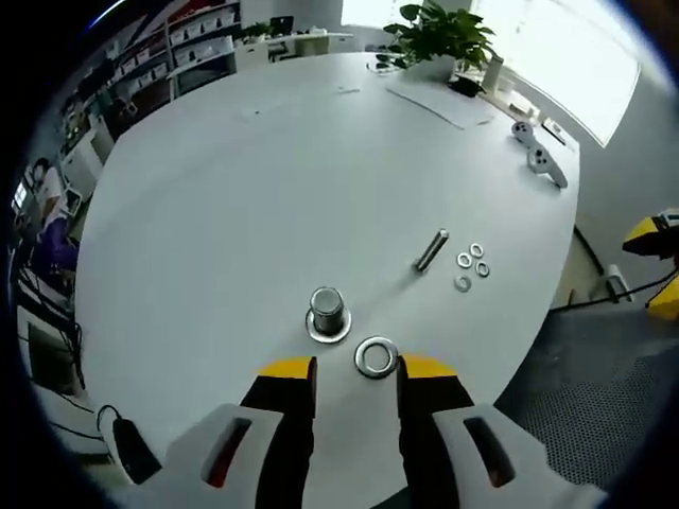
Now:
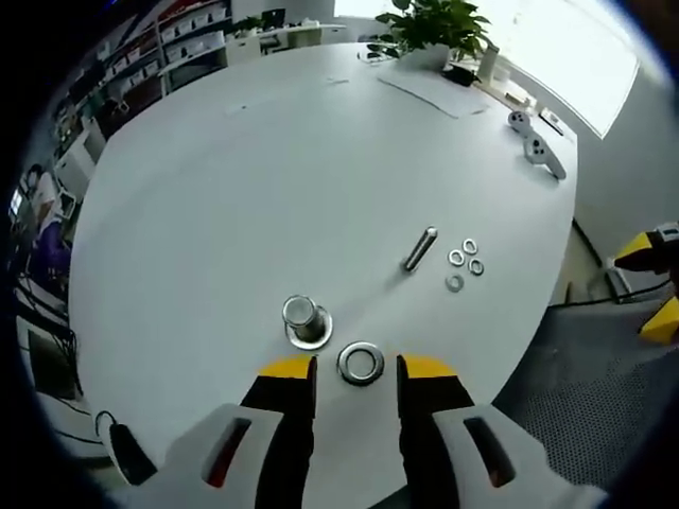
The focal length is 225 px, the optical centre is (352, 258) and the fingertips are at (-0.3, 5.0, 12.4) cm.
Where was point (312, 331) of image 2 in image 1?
[332, 324]
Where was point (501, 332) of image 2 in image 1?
[505, 332]
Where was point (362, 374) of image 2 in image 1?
[378, 367]
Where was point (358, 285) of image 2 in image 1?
[372, 284]
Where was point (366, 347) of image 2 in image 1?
[382, 341]
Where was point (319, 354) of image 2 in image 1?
[337, 348]
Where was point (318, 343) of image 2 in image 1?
[337, 336]
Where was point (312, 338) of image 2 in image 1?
[331, 332]
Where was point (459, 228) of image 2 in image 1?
[467, 232]
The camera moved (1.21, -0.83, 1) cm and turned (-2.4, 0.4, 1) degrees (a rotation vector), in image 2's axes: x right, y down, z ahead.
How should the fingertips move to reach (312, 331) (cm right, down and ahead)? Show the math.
In image 1: (332, 324)
Lens distortion: small
Without the rotation = (332, 324) rotated by (2.4, -0.4, -1) degrees = (332, 314)
Shift in x = 332 - 312 = 20 px
Pixels from centre = 332 - 352 = -20 px
Depth = (focal length * move right - pixels from centre * move ahead) / shift = (225 * 1.21 - (-20) * 1) / 20 = (272.25 - (-20)) / 20 = 292.25 / 20 = 14.6 cm
Right of the camera ≈ -2.7 cm
Down from the camera ≈ 5.0 cm
Offset = (right, down, depth) - fingertips = (-2.7, 5.0, 14.6) - (-0.3, 5.0, 12.4) = (-2.4, 0.0, 2.2) cm
Between the fingers? no
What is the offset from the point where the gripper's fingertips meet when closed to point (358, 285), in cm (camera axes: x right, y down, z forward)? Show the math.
In image 1: (372, 284)
Lens distortion: small
Without the rotation = (372, 284) rotated by (2.4, -0.4, -1) degrees = (371, 274)
Shift in x = 371 - 358 = 13 px
Pixels from centre = 371 - 352 = 19 px
Depth = (focal length * move right - pixels from centre * move ahead) / shift = (225 * 1.21 - 19 * 1) / 13 = (272.25 - 19) / 13 = 253.25 / 13 = 19.5 cm
Right of the camera = (x - centre x) * depth / focal length = (358 - 352) * 19.5 / 225 = 0.5 cm
Down from the camera = (y - centre y) * depth / focal length = (285 - 258) * 19.5 / 225 = 2.3 cm
Offset = (right, down, depth) - fingertips = (0.5, 2.3, 19.5) - (-0.3, 5.0, 12.4) = (0.8, -2.7, 7.1) cm
Between the fingers? no
